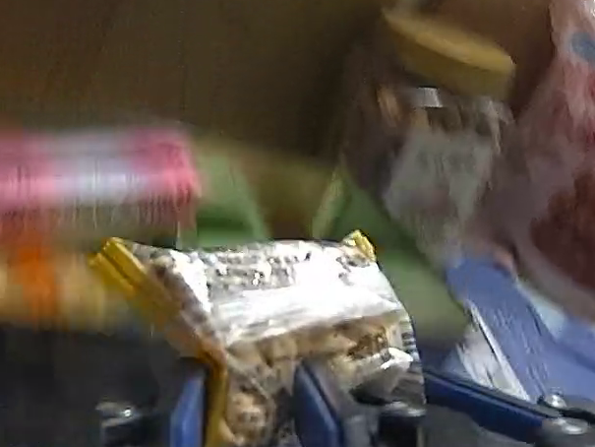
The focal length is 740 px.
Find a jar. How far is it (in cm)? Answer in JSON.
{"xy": [426, 135], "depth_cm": 42.1}
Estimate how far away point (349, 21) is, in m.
0.469
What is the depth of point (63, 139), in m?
0.312
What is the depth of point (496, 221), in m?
0.553
